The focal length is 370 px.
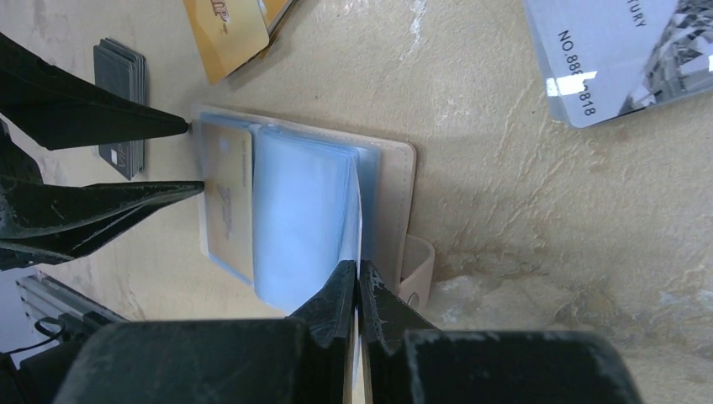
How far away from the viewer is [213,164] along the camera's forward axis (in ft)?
0.72

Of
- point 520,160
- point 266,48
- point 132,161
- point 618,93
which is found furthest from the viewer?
point 132,161

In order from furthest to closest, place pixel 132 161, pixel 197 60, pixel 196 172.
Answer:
pixel 132 161
pixel 196 172
pixel 197 60

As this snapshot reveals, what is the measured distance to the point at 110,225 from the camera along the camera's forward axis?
0.20m

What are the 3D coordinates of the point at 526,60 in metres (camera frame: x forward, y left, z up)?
(0.122, -0.055, 0.049)

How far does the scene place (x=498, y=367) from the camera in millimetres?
31

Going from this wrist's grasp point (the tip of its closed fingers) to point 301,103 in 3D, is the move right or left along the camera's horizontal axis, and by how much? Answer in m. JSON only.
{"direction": "left", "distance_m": 0.029}

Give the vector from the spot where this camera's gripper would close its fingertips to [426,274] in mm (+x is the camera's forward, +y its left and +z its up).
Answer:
(10, -29, -3)

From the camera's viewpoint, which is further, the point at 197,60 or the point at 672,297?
the point at 197,60

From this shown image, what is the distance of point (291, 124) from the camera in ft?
0.62

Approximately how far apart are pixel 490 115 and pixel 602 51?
4.0 centimetres

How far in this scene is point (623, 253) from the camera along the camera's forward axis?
119 mm

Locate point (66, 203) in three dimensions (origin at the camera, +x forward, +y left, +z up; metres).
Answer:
(0.151, 0.125, 0.002)

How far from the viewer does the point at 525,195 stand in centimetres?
13.2

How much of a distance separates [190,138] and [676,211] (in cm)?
25.4

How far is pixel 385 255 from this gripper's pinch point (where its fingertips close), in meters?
0.03

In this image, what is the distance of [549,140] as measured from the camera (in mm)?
124

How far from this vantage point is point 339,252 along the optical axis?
17.4cm

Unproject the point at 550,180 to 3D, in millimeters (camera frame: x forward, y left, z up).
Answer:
(126, -65, 9)

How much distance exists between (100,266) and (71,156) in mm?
120

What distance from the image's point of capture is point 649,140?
109mm

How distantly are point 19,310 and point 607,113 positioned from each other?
33.75 inches

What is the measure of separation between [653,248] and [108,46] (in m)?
0.34

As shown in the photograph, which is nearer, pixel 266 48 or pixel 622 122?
pixel 622 122

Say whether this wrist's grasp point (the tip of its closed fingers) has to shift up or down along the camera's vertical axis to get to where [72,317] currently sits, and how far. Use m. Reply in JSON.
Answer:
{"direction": "down", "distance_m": 0.121}

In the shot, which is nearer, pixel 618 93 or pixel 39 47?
pixel 618 93
